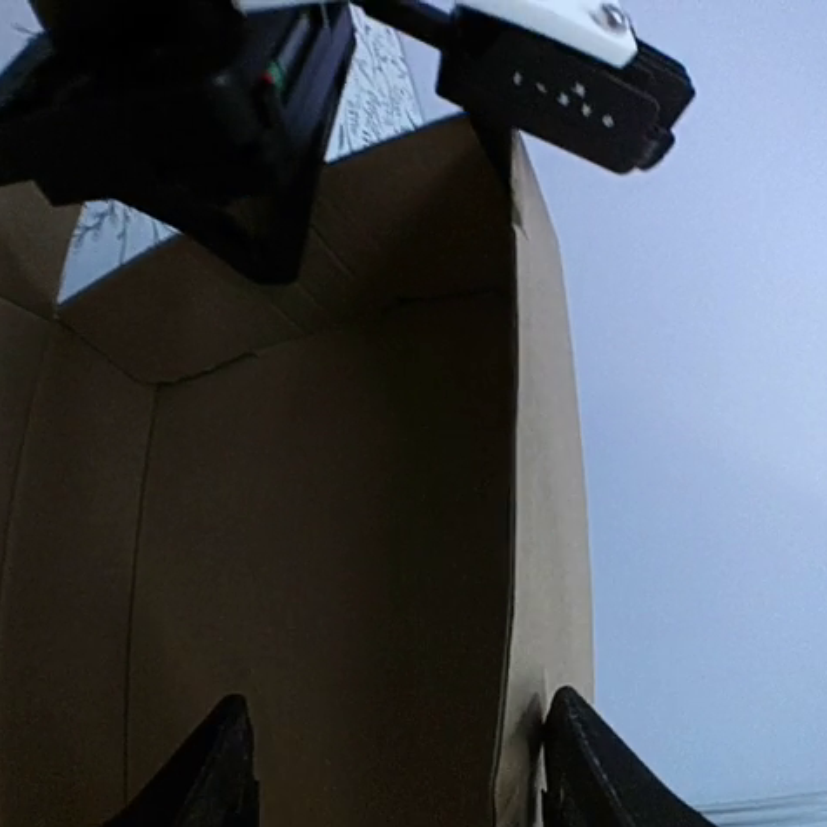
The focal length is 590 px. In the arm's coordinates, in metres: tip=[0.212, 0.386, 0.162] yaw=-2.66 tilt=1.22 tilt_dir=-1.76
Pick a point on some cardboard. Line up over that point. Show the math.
Cardboard: at (145, 500)
Going straight down, the gripper lands at: (25, 662)
Gap right in the image ≈ 0.044 m
Gap up in the image ≈ 0.066 m
Image right, in the arm's axes = (cos(yaw), sin(yaw)) = (cos(-2.66), sin(-2.66)) = (-0.886, -0.463)
Image up, in the arm's axes = (-sin(yaw), cos(yaw)) = (0.463, -0.886)
Move = gap right × image right + gap up × image up = 0.044 × (-0.886, -0.463) + 0.066 × (0.463, -0.886) = (-0.008, -0.079) m
Goal = tip + move = (0.212, 0.386) + (-0.008, -0.079) = (0.204, 0.307) m
Length of the move = √((-0.008)² + (-0.079)²) = 0.079 m
Lined up before moving (within 0.02 m)? 0.079 ≥ 0.02, so no
